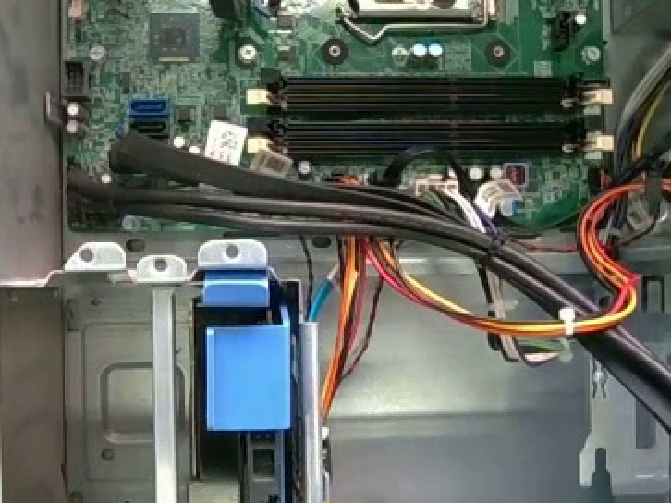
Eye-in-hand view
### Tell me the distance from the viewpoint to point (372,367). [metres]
0.343 metres

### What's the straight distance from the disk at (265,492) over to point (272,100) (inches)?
7.0 inches

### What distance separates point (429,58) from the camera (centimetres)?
33.0 centimetres

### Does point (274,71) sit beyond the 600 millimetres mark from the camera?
no

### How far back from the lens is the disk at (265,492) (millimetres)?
186 millimetres

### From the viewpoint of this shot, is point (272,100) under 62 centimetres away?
yes

